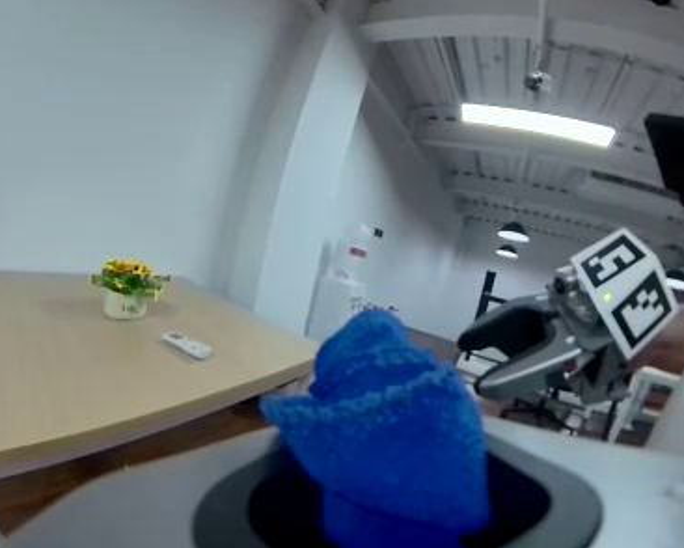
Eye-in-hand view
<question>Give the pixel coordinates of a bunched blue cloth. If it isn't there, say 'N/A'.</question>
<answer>x=379, y=448</answer>
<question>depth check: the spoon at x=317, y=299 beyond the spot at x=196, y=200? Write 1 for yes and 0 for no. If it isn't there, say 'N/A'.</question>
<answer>N/A</answer>
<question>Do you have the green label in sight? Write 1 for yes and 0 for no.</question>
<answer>0</answer>
